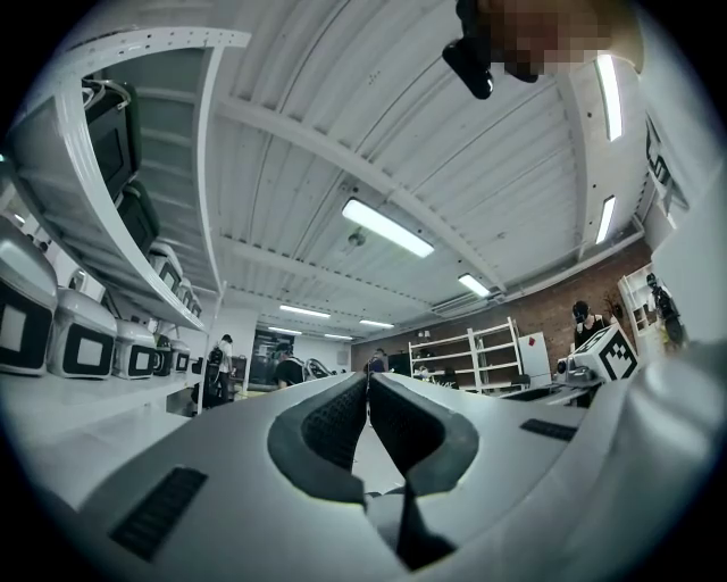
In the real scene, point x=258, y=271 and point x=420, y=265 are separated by 312 centimetres, point to point.
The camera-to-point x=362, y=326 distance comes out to 485 centimetres.
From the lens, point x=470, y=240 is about 233 centimetres away.
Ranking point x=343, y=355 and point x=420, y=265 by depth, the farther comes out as point x=343, y=355.
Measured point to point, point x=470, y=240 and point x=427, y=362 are 359 centimetres apart.
